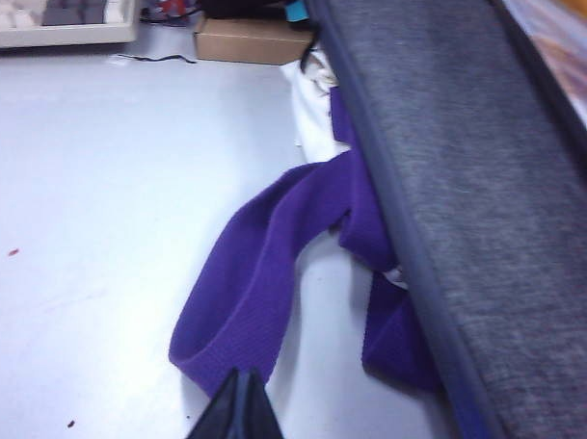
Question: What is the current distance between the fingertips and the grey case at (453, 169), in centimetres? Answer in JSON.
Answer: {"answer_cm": 15.3}

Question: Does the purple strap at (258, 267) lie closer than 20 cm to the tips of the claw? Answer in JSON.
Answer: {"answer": true}

